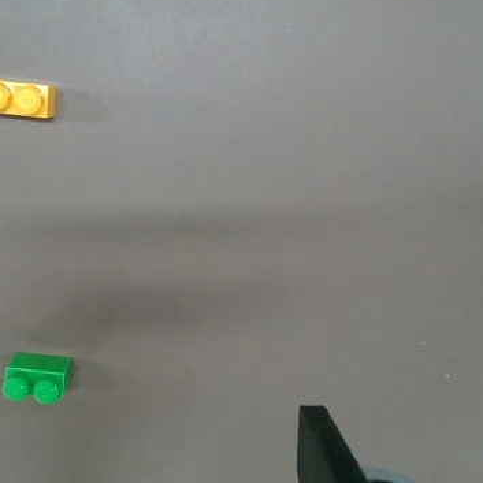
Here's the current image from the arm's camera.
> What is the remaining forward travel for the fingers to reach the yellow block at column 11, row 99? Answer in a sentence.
The forward offset of the yellow block at column 11, row 99 from the gripper's fingertips along the gripper's pointing direction is 0.345 m.
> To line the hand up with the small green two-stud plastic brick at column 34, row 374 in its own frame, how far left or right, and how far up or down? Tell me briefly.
The gripper should go 0.141 m left and 0.139 m down.
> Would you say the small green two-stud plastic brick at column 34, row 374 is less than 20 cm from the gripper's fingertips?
no
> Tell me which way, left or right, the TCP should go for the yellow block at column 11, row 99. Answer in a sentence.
The yellow block at column 11, row 99 is positioned to the gripper's left.
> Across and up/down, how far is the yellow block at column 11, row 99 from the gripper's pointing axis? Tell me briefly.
Move the gripper 0.146 m left and 0.141 m up.
